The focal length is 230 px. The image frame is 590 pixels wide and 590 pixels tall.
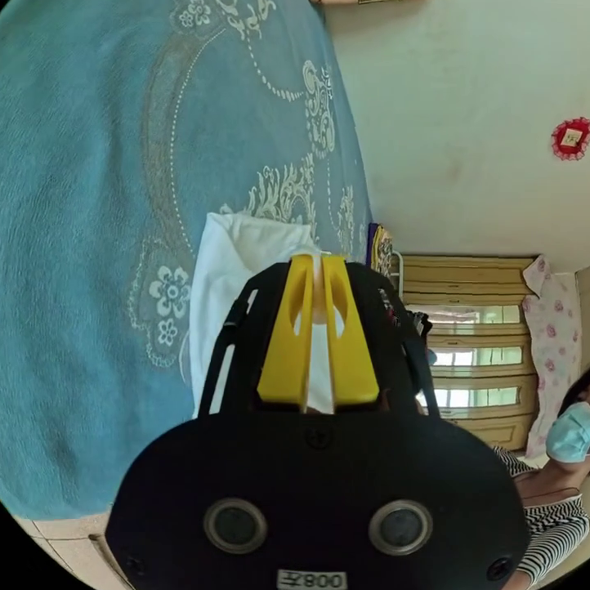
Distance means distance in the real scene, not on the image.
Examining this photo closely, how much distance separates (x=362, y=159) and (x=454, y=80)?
792 mm

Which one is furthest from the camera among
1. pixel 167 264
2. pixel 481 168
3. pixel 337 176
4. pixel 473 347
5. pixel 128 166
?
pixel 473 347

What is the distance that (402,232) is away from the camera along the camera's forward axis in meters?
2.278

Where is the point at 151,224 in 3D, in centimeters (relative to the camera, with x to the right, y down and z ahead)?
(-14.9, -6.7, 20.4)

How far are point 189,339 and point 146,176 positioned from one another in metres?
0.190

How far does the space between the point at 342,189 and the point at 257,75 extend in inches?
27.50

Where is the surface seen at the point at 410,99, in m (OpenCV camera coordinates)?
(0.606, -1.035, 0.828)

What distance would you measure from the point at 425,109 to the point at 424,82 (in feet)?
0.587

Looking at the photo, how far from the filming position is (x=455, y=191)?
143.9cm

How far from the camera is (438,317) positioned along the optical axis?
2.494m

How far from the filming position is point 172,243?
0.234 metres

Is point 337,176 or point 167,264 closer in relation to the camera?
point 167,264

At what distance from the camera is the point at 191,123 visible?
0.712 ft

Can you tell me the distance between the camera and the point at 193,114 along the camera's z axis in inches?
8.46

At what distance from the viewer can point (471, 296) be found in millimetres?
2309

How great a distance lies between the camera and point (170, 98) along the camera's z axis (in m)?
0.177

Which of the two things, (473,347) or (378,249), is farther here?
(473,347)

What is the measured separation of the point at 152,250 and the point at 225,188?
0.492ft

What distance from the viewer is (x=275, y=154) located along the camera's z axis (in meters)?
0.412

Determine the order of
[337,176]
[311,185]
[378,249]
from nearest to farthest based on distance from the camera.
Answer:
[311,185] < [337,176] < [378,249]

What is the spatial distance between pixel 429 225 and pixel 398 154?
1070mm

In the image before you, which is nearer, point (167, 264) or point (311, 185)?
point (167, 264)

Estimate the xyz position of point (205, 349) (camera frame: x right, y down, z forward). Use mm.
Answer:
(-114, 71, 280)
